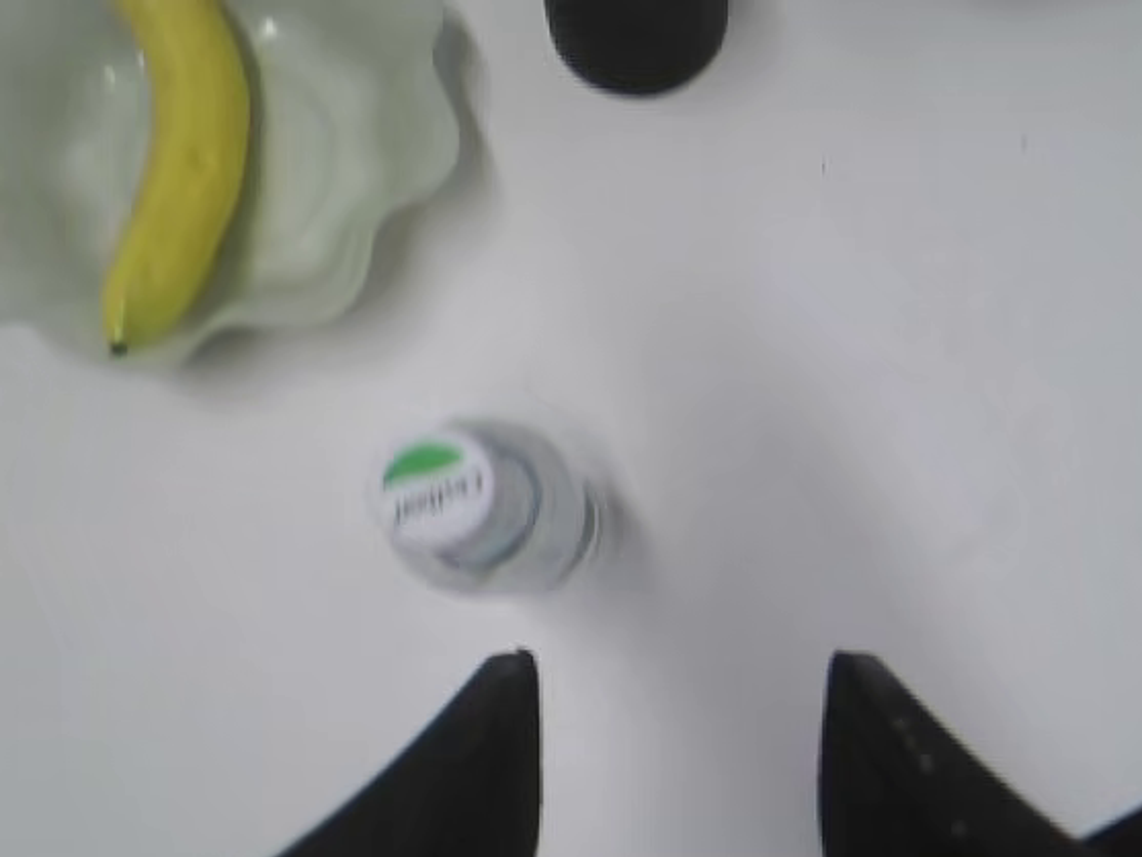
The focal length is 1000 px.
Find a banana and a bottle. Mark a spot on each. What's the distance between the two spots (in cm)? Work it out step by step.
Banana: at (189, 193), depth ~ 38.2 cm
Bottle: at (626, 46), depth ~ 40.3 cm
Difference across the image ~ 17.6 cm
Depth difference = 40.3 - 38.2 = 2.1 cm
Distance = sqrt(difference across the image**2 + depth difference**2) = sqrt(17.6**2 + 2.1**2) = 17.7 cm
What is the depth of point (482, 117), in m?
0.431
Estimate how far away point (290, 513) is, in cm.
41.0
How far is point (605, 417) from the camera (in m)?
0.415
